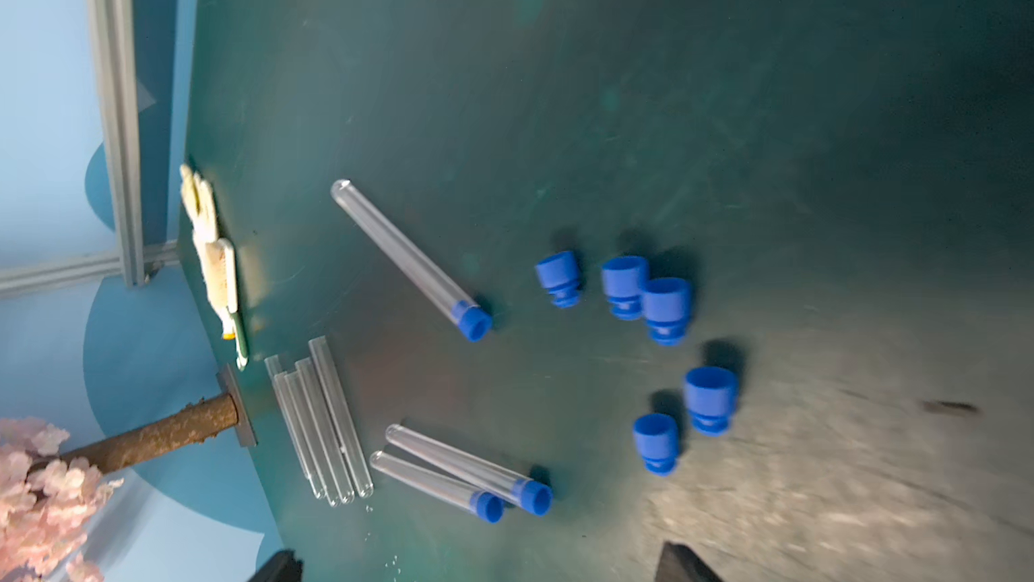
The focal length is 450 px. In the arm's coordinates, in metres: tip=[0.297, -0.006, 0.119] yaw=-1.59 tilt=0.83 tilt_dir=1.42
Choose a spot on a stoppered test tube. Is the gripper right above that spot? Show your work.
Stoppered test tube: pixel (458, 307)
Where the gripper would land: (683, 404)
Error right in the image ≈ -0.125 m
Error up in the image ≈ 0.000 m
Image right, in the arm's axes = (cos(yaw), sin(yaw)) = (cos(-1.59), sin(-1.59)) = (-0.019, -1.000)
Image up, in the arm's axes = (-sin(yaw), cos(yaw)) = (1.000, -0.019)
Move = error right × image right + error up × image up = -0.125 × (-0.019, -1.000) + 0.000 × (1.000, -0.019) = (0.002, 0.125) m
Target = tip + move = (0.297, -0.006) + (0.002, 0.125) = (0.299, 0.119) m
Length of the move = √(0.002² + 0.125²) = 0.125 m
Lined up (within 0.02 m)? 0.125 ≥ 0.02, so no
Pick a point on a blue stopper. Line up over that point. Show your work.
Blue stopper: pixel (624, 273)
Where the gripper would land: (683, 404)
Error right in the image ≈ -0.028 m
Error up in the image ≈ 0.038 m
Image right, in the arm's axes = (cos(yaw), sin(yaw)) = (cos(-1.59), sin(-1.59)) = (-0.019, -1.000)
Image up, in the arm's axes = (-sin(yaw), cos(yaw)) = (1.000, -0.019)
Move = error right × image right + error up × image up = -0.028 × (-0.019, -1.000) + 0.038 × (1.000, -0.019) = (0.039, 0.027) m
Target = tip + move = (0.297, -0.006) + (0.039, 0.027) = (0.336, 0.021) m
Length of the move = √(0.039² + 0.027²) = 0.047 m
Already lined up (within 0.02 m)? 0.047 ≥ 0.02, so no
